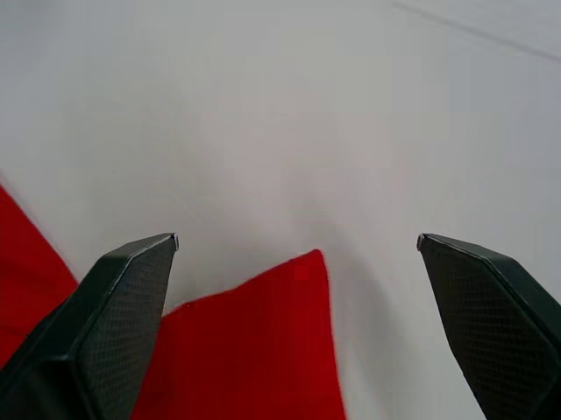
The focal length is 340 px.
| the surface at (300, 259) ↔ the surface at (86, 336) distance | 0.101 m |
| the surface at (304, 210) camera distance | 0.160 m |
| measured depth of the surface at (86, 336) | 0.055 m |
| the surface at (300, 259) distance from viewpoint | 0.148 m |
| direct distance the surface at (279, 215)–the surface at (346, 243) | 0.034 m |
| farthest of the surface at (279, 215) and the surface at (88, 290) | The surface at (279, 215) |
